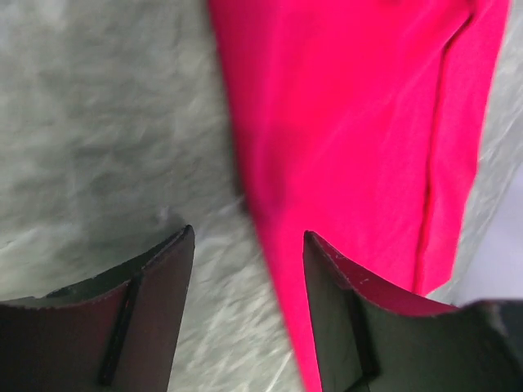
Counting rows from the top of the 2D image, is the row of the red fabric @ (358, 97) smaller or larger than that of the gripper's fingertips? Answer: smaller
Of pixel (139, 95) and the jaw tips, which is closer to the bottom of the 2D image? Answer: the jaw tips
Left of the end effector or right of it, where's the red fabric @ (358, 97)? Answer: right
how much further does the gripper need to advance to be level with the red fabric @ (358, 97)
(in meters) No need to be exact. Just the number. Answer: 0.07
